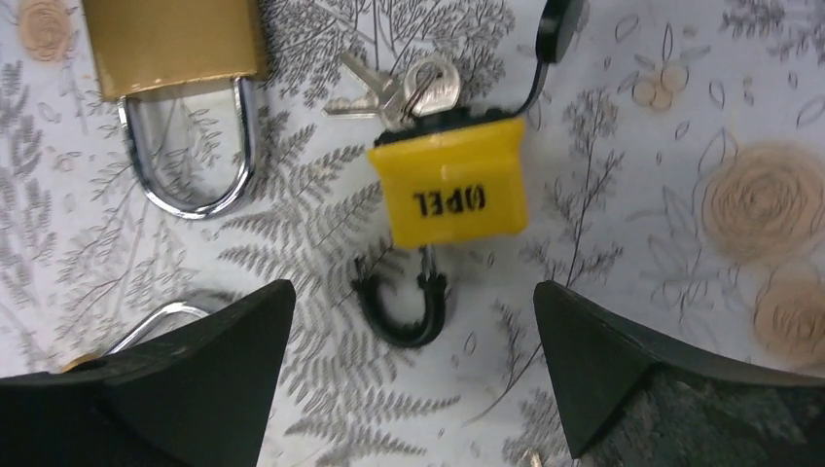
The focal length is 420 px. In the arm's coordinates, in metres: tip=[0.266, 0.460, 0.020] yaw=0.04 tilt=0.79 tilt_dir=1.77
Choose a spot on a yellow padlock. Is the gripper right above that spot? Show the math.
Yellow padlock: pixel (449, 185)
Spot straight below the gripper: (415, 287)
Gap right in the image ≈ 0.014 m
Gap up in the image ≈ 0.036 m
Image right, in the arm's axes = (cos(yaw), sin(yaw)) = (cos(0.04), sin(0.04)) = (0.999, 0.040)
Image up, in the arm's axes = (-sin(yaw), cos(yaw)) = (-0.040, 0.999)
Move = gap right × image right + gap up × image up = 0.014 × (0.999, 0.040) + 0.036 × (-0.040, 0.999) = (0.013, 0.037) m
New position = tip + move = (0.266, 0.460) + (0.013, 0.037) = (0.279, 0.497) m
Distance to move = √(0.013² + 0.037²) = 0.039 m
Lined up (within 0.02 m)? 0.039 ≥ 0.02, so no
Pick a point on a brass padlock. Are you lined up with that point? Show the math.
Brass padlock: pixel (170, 39)
Spot straight below the gripper: (415, 287)
Gap right in the image ≈ -0.085 m
Gap up in the image ≈ 0.089 m
Image right, in the arm's axes = (cos(yaw), sin(yaw)) = (cos(0.04), sin(0.04)) = (0.999, 0.040)
Image up, in the arm's axes = (-sin(yaw), cos(yaw)) = (-0.040, 0.999)
Move = gap right × image right + gap up × image up = -0.085 × (0.999, 0.040) + 0.089 × (-0.040, 0.999) = (-0.088, 0.086) m
New position = tip + move = (0.266, 0.460) + (-0.088, 0.086) = (0.178, 0.546) m
Distance to move = √((-0.088)² + 0.086²) = 0.123 m
Lined up (within 0.02 m)? 0.123 ≥ 0.02, so no
